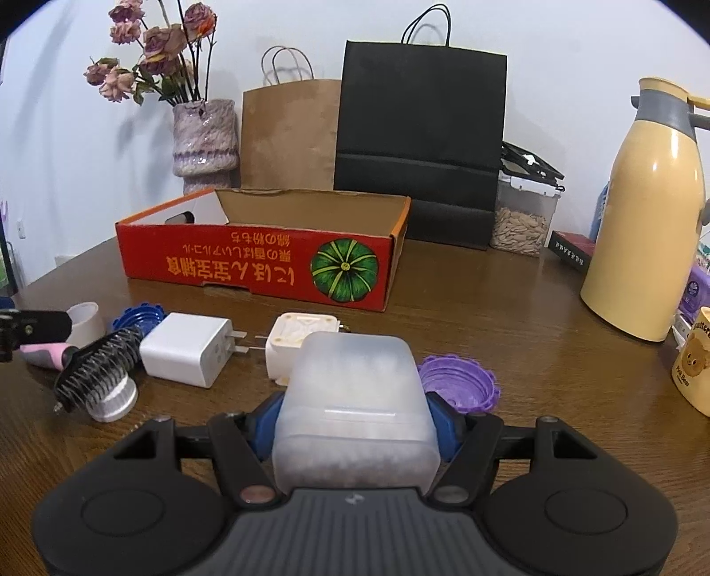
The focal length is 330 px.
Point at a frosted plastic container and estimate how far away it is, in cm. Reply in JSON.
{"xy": [353, 425], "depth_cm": 10.4}
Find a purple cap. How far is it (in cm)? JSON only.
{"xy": [459, 380], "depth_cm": 18.7}
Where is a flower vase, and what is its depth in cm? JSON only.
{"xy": [205, 154], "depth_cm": 49.8}
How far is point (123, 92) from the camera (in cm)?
38.2
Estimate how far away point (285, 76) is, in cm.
50.0
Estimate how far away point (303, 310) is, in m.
0.288
